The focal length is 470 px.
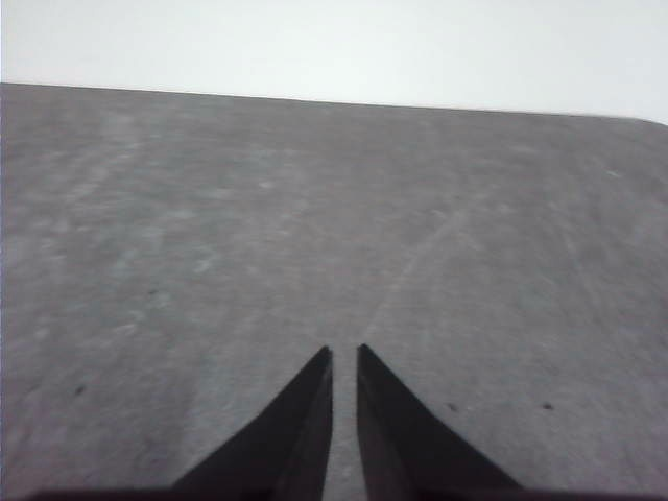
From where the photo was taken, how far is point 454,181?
49.6 centimetres

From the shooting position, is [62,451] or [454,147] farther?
[454,147]

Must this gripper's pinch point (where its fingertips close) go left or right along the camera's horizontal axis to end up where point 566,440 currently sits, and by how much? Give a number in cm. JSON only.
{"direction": "right", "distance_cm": 11.4}

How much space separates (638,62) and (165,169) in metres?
0.642

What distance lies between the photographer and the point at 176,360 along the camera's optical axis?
0.271 m

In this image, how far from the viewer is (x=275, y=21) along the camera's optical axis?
63.7 centimetres

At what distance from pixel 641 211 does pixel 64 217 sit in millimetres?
529

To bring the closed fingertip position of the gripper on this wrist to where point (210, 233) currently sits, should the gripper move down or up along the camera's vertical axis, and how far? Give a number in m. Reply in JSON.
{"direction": "up", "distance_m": 0.042}

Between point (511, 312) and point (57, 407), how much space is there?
0.910ft

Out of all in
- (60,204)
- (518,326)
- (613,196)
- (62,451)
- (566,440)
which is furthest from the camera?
(613,196)

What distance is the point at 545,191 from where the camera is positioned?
492 millimetres

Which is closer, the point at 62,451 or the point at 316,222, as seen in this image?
the point at 62,451

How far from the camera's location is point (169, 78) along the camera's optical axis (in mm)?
677

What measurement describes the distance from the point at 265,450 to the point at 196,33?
2.239 ft

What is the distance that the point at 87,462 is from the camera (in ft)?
0.712

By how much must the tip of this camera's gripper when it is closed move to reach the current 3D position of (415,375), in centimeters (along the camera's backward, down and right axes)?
(-15.0, 4.4, 4.2)

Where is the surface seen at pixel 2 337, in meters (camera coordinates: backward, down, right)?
(-0.276, 0.052, -0.199)

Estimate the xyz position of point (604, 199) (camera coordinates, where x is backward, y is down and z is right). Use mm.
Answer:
(-484, -50, 269)

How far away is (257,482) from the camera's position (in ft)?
0.222

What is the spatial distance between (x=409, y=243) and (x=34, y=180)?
348 mm

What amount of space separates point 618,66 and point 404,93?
0.298 meters

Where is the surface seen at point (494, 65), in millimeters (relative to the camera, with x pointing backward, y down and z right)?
(-665, -259, 213)

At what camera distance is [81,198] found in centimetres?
41.5

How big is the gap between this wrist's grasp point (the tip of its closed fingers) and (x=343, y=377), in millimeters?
152

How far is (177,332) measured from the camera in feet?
0.948

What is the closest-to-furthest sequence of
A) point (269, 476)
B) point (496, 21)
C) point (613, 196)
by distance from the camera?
point (269, 476)
point (613, 196)
point (496, 21)
